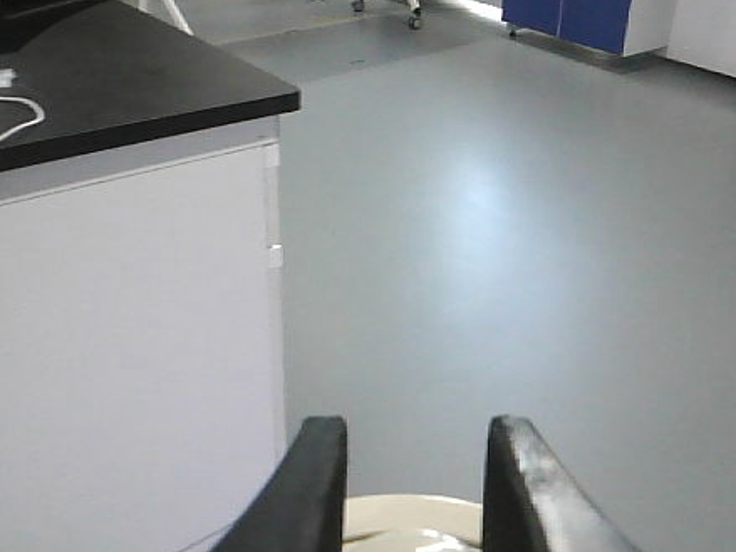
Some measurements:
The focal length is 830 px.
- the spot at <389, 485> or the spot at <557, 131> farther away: the spot at <557, 131>
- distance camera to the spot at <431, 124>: 320 cm
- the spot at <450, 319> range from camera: 201 cm
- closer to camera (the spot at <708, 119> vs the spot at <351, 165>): the spot at <351, 165>
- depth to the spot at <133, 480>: 118 cm
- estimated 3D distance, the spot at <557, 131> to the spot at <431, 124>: 49 cm
